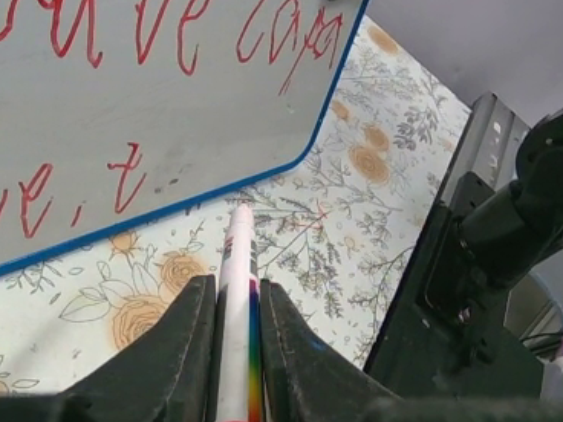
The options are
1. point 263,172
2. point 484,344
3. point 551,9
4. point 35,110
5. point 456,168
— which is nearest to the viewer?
point 35,110

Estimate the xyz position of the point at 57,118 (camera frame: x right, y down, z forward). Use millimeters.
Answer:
(-91, -38, 240)

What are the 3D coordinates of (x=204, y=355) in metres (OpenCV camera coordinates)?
(-0.013, 0.024, 0.098)

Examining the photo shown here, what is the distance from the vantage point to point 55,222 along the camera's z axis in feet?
0.889

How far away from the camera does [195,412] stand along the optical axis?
80mm

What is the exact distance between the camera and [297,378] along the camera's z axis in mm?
84

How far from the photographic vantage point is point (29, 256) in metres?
0.268

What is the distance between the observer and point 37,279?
0.269 m

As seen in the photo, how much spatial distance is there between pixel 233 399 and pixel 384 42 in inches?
23.65

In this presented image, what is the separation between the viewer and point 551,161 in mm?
401

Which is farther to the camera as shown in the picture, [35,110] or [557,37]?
[557,37]

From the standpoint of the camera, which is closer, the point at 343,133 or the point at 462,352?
the point at 462,352

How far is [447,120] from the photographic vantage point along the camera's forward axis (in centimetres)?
62.1

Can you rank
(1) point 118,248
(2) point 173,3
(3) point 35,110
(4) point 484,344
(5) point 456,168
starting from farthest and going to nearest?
1. (5) point 456,168
2. (4) point 484,344
3. (1) point 118,248
4. (2) point 173,3
5. (3) point 35,110

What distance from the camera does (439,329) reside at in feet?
1.372

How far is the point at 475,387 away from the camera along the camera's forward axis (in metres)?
0.402

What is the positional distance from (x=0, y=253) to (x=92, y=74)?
8.8 centimetres

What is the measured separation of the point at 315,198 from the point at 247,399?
325mm

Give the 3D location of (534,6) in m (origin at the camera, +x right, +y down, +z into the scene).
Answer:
(0.269, -0.218, 0.658)

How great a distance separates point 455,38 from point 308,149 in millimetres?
370

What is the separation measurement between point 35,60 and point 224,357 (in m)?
0.156

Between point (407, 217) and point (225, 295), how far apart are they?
35.2 cm

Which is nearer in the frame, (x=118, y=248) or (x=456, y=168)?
(x=118, y=248)
